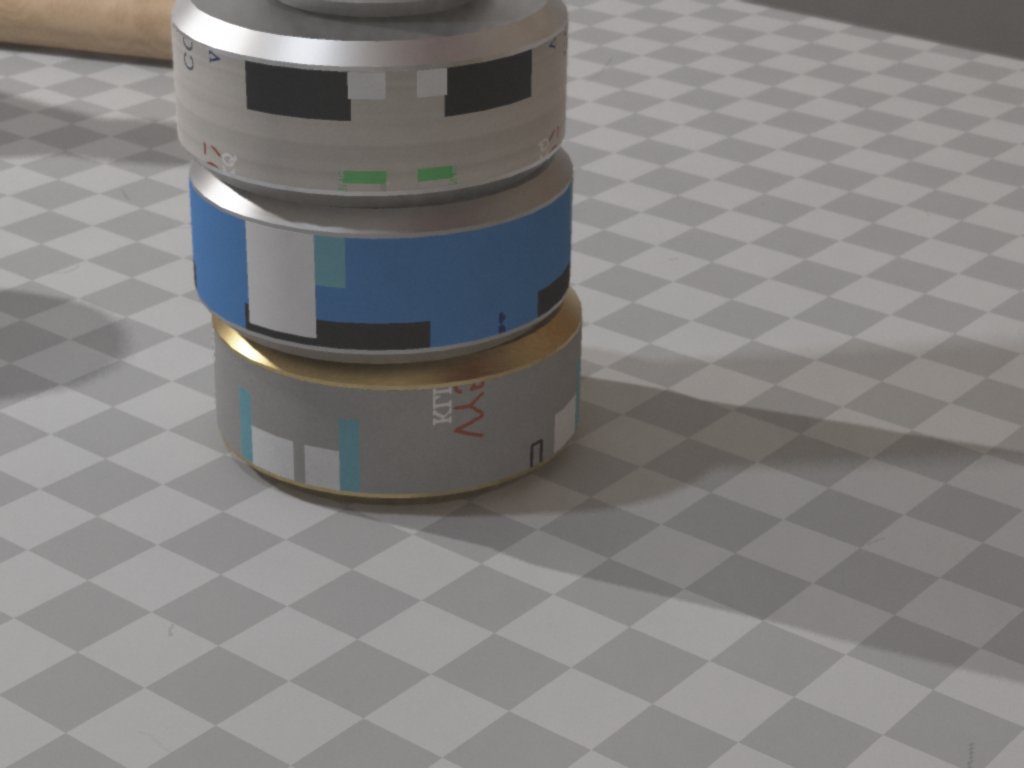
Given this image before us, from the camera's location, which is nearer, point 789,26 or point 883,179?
point 883,179

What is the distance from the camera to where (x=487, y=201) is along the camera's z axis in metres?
0.433

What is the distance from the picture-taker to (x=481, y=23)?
1.391 feet

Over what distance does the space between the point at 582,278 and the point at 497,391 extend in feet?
0.439

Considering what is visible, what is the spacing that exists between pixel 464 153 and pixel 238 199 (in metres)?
0.050

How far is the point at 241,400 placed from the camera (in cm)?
46.0

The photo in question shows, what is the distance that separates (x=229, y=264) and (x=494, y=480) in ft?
0.245

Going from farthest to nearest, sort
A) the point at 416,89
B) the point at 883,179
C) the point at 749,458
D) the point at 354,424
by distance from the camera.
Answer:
the point at 883,179 > the point at 749,458 > the point at 354,424 > the point at 416,89

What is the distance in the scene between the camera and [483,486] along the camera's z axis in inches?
17.99

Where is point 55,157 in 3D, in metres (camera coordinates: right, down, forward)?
(-0.145, -0.072, 0.660)

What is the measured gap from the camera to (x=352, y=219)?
0.425 m

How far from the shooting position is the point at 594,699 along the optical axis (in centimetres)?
39.1

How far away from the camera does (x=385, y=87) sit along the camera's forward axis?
1.349 ft

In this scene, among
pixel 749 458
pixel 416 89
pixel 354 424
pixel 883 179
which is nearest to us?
pixel 416 89

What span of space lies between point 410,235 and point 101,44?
36.2 centimetres

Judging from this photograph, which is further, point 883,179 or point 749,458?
point 883,179

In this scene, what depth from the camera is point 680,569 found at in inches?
17.10

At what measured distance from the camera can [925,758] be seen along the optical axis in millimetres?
375

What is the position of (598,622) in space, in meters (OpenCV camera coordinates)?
(0.017, 0.048, 0.415)

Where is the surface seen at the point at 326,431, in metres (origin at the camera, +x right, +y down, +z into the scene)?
(-0.040, 0.010, 0.448)

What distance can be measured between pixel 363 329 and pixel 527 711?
0.092 metres

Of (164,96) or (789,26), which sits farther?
(789,26)

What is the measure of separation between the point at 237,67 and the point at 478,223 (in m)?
0.058
